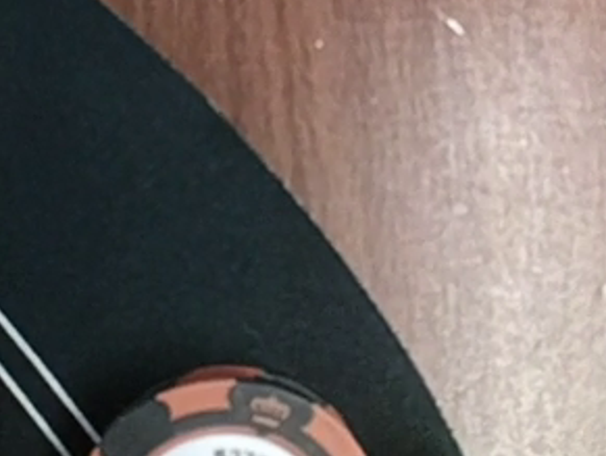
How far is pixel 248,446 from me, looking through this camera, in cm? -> 8.6 cm
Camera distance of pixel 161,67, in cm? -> 10.0 cm
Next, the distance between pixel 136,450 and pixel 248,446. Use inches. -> 0.6 in
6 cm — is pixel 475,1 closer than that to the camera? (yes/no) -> No
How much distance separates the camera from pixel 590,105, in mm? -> 110 mm
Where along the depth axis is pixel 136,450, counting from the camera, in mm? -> 85 mm
